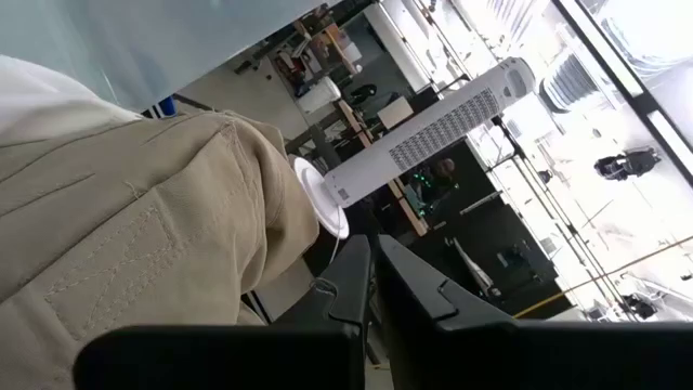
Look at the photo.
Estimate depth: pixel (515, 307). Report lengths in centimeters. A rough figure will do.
I'd estimate 278 cm.
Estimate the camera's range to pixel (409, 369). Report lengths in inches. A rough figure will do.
Looks like 3 in.
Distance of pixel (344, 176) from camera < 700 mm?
No.
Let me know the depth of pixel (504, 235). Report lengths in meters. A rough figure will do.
Estimated at 2.87 m.
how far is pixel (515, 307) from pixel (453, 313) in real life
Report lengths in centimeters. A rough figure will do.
It's about 316 cm.
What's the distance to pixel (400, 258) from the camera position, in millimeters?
That's 87 mm.
